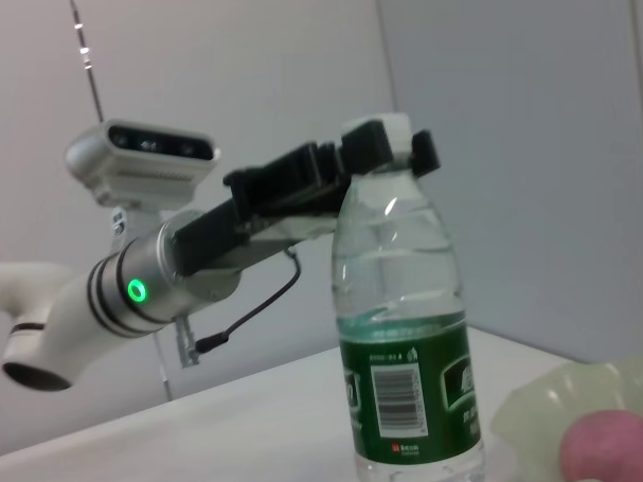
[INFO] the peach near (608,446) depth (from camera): 16 in.
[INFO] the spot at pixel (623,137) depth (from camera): 21 in.
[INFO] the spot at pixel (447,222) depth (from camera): 33 in.
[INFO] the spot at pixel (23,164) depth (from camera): 29 in.
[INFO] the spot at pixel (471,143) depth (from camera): 29 in.
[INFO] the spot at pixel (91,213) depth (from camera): 30 in.
